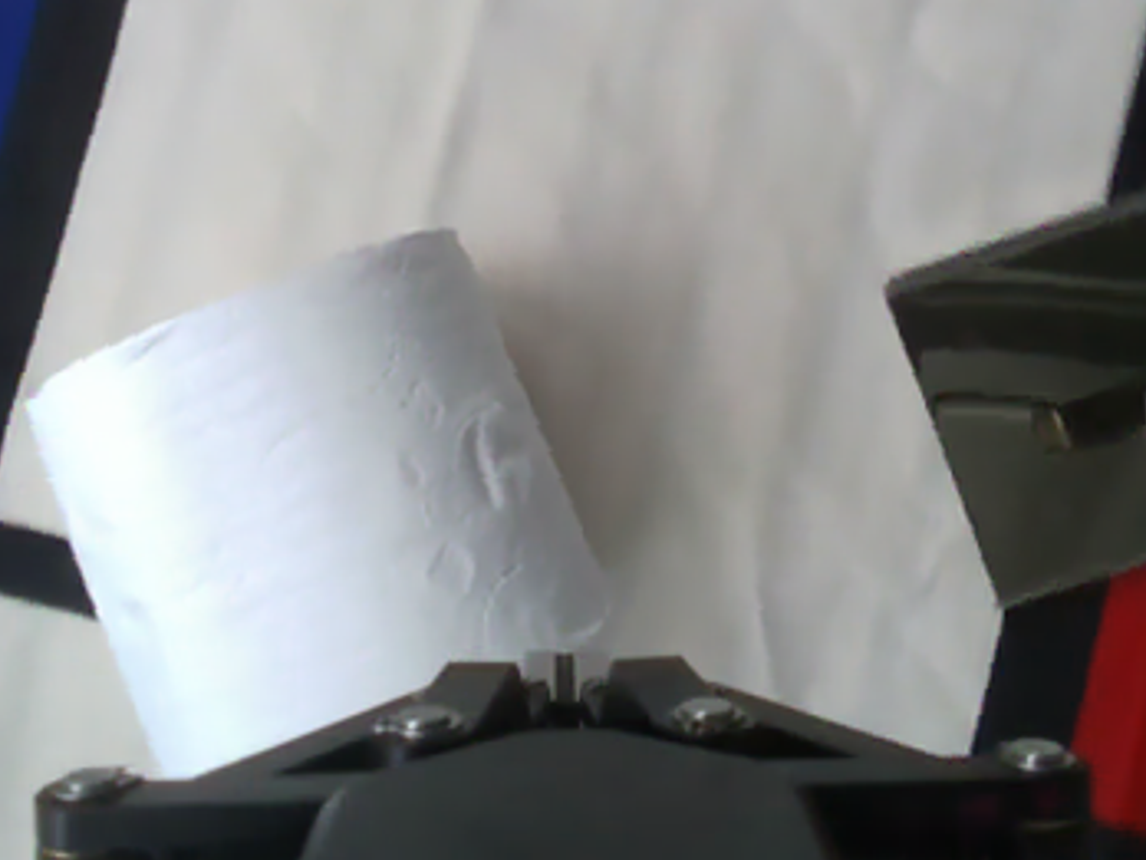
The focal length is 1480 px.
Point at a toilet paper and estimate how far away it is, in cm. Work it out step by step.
Pixel: (330, 545)
Edges: (89, 589), (536, 422)
Size in pixels = √((536 - 89)² + (589 - 422)²) = 477 px
Physical size ≈ 11.2 cm
Distance = focal length · physical size / size in pixels = 1480 · 11.2 / 477 = 34.8 cm
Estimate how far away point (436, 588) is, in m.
0.333
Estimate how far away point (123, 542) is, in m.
0.340
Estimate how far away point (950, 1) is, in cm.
44.3
